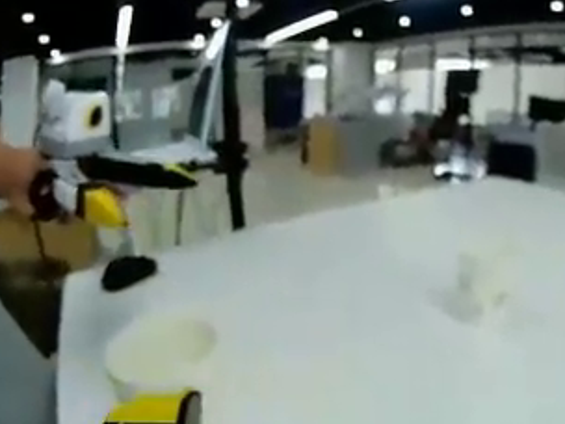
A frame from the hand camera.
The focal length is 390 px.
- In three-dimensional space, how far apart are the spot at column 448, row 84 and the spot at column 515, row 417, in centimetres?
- 498.6 cm
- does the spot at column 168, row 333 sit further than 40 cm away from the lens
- No
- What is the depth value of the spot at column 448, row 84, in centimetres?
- 448.9 cm
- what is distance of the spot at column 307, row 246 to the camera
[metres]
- 0.661 m
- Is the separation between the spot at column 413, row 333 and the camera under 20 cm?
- No
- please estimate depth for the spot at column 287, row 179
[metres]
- 5.514 m
